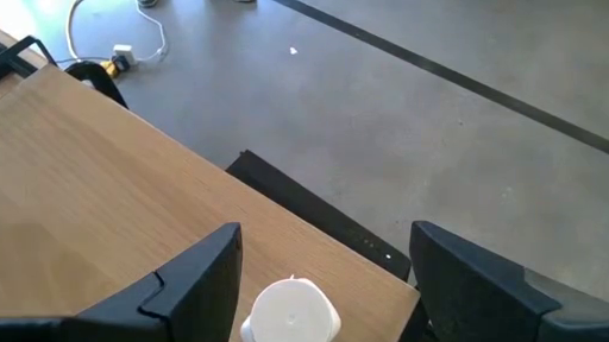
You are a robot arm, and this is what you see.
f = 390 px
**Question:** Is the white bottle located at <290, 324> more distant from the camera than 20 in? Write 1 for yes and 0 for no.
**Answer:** 0

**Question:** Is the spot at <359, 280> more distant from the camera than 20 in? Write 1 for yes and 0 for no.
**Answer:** 0

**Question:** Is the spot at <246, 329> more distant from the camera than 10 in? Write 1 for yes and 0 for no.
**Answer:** 0

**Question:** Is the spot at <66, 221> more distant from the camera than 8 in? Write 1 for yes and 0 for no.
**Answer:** 1

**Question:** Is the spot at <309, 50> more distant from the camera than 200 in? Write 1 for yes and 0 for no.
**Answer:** 0

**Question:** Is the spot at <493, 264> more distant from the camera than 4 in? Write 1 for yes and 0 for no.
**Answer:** 0

